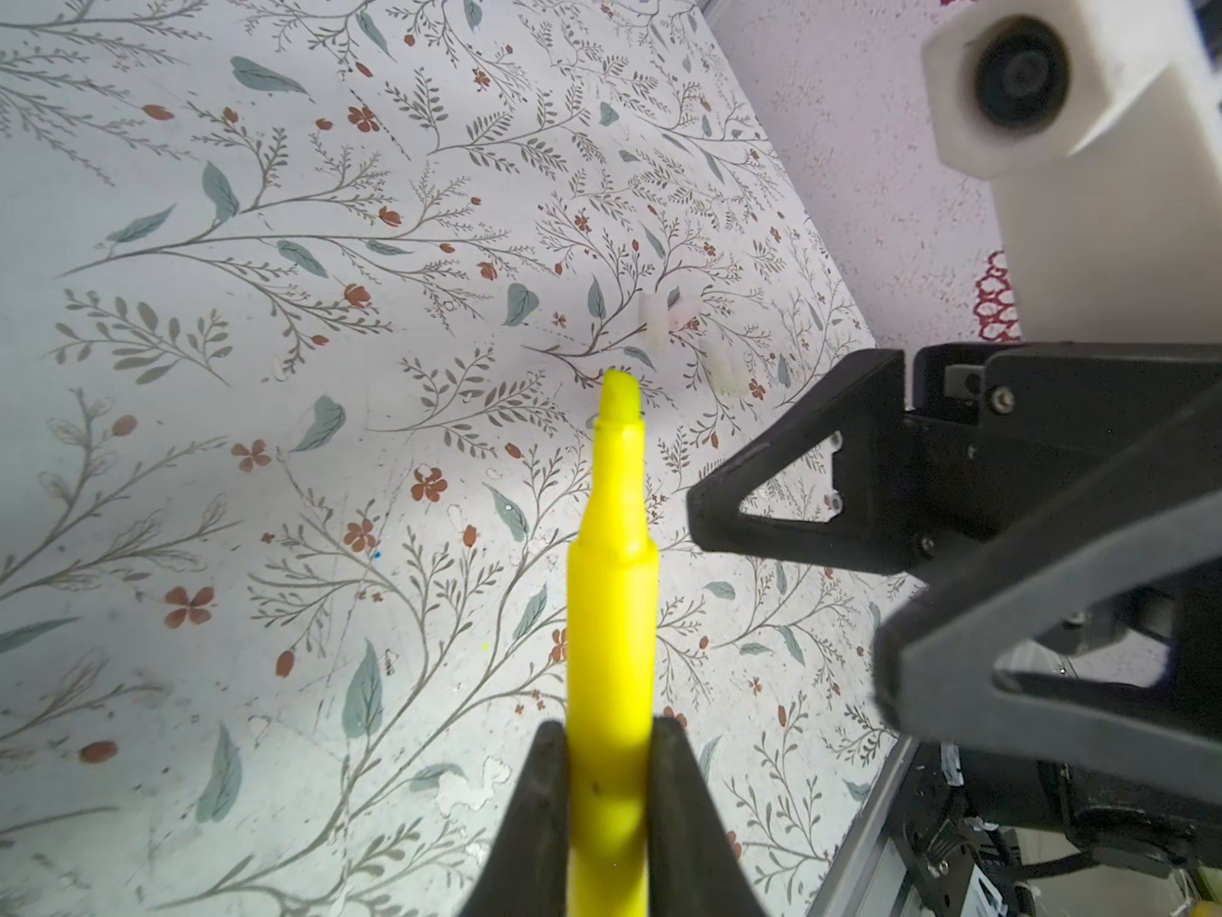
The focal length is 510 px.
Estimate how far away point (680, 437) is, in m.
0.347
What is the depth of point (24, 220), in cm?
18.6
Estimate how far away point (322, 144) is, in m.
0.267
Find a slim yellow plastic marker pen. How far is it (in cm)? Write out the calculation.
Pixel: (613, 552)
Opposite edges: (567, 643), (654, 644)
Apparent size = √((654 − 567)² + (644 − 643)²) = 87 px
True size ≈ 1.4 cm
Distance = focal length × true size / apparent size = 510 × 1.4 / 87 = 8.2 cm
